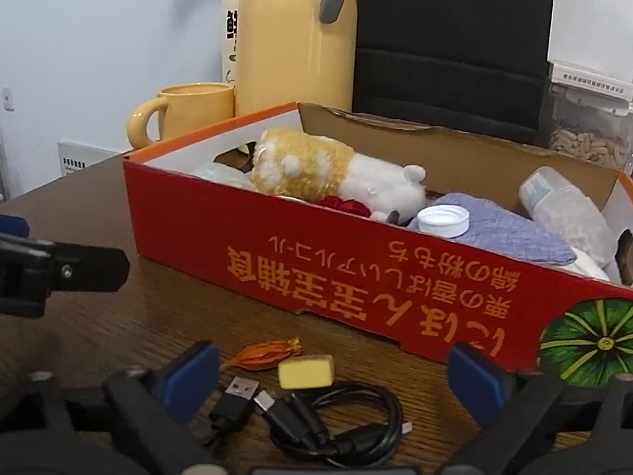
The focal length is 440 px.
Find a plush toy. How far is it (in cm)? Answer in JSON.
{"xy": [329, 173], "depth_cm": 31.7}
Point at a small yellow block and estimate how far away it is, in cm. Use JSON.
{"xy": [305, 373], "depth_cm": 16.9}
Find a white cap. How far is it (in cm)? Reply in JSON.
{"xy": [444, 222], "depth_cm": 23.9}
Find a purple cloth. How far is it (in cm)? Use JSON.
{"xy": [512, 238], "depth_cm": 21.7}
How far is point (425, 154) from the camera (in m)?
0.40
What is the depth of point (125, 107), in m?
0.93
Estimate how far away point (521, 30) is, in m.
0.44
